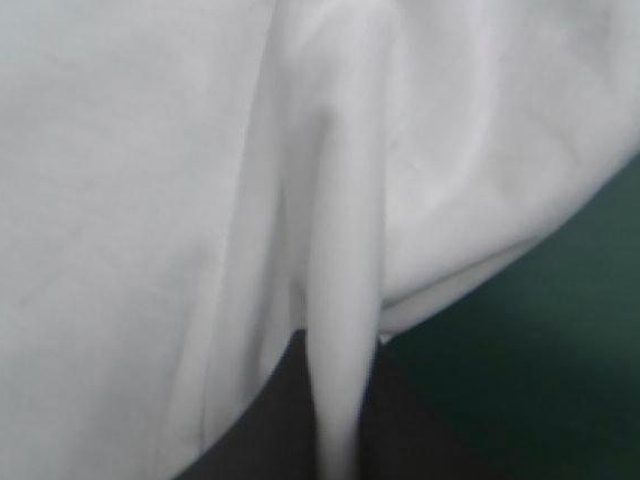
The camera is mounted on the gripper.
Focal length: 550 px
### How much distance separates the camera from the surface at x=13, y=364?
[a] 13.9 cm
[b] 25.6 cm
[a] 13.9 cm

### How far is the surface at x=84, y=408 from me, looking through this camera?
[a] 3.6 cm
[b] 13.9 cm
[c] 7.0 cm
[b] 13.9 cm

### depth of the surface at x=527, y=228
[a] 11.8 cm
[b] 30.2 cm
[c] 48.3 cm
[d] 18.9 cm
[a] 11.8 cm

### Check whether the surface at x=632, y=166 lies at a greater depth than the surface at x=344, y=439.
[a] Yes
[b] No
[a] Yes

